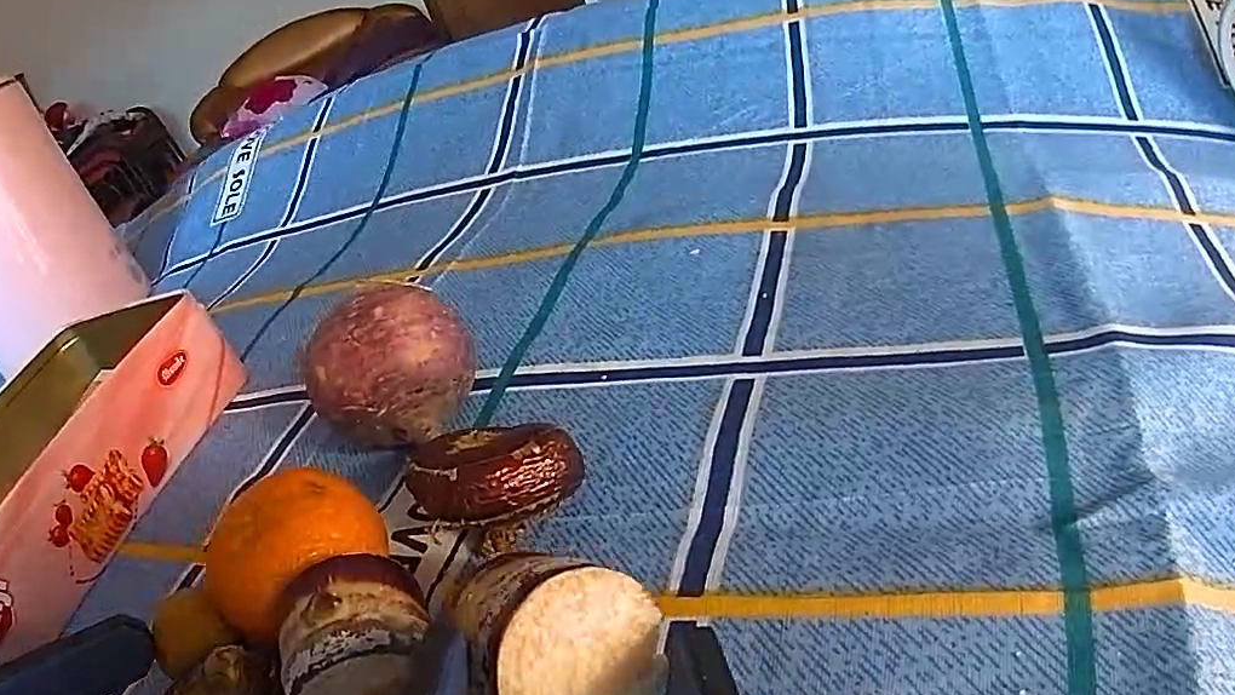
Input: Between saying the orange located at <288, 521> is on the photo's right and saying it is on the photo's left, which is accurate, the first or the second?
Output: the second
Input: In OpenGL-style texture coordinates with v = 0 at the bottom of the image, which has the smaller v, the orange located at <288, 521> or the purple-brown round fruit located at <389, 362>?
Output: the orange
